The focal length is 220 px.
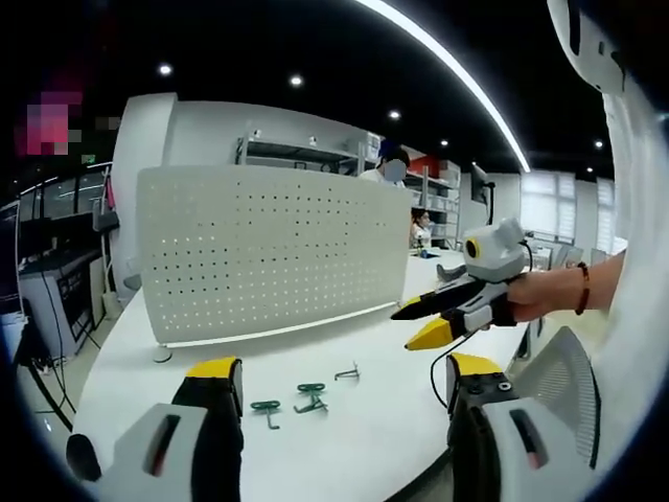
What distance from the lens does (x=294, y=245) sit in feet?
1.556

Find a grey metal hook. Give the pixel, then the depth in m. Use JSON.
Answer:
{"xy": [348, 373], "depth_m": 0.362}

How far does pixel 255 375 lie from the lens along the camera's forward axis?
1.088 ft

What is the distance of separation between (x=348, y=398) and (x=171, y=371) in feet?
1.081

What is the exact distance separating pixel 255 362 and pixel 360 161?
277.0cm

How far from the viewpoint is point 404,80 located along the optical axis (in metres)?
2.179

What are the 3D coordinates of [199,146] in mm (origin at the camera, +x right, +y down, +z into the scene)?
(-1776, -1370, 2109)

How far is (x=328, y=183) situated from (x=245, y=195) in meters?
0.193

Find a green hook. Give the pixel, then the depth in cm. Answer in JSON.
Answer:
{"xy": [266, 408], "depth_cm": 25.4}

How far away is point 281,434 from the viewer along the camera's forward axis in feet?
0.711

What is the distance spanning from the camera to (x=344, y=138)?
322.5 cm

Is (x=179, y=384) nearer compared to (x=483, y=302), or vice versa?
(x=483, y=302)

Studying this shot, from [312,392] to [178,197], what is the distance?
0.415 meters

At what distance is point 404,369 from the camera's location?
372 mm

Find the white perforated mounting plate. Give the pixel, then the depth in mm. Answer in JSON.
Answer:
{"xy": [272, 251], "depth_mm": 449}

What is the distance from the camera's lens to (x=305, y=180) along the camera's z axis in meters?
0.459

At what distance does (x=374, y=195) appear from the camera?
1.867 feet

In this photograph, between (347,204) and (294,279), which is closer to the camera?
(294,279)

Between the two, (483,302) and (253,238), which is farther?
(253,238)

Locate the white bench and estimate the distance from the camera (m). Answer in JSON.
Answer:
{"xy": [366, 429], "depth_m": 0.236}

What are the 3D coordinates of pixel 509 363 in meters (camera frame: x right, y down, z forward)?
(0.373, 0.237, 0.336)
